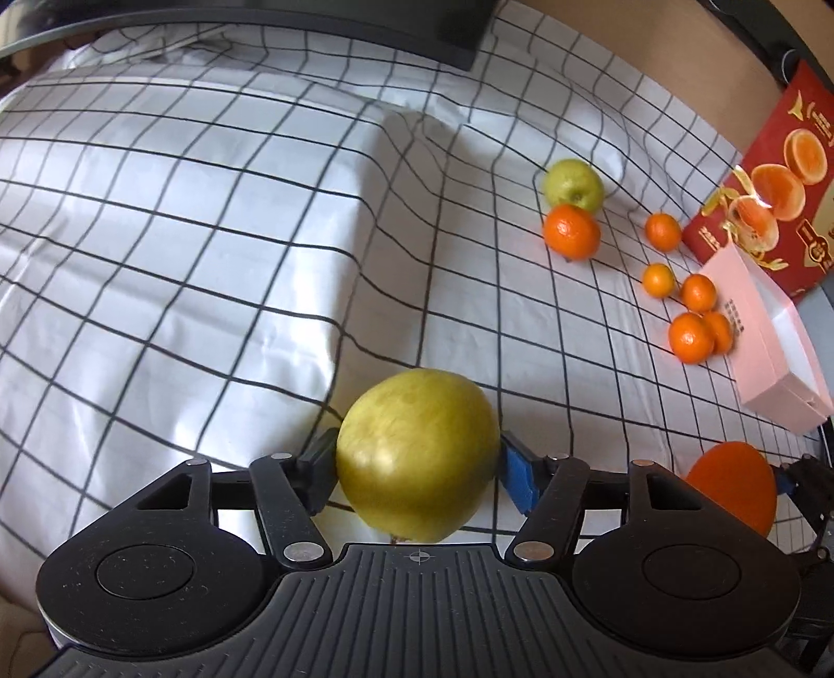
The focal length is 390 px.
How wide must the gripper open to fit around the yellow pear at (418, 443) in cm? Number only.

5.0

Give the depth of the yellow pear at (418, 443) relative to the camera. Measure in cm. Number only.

11.0

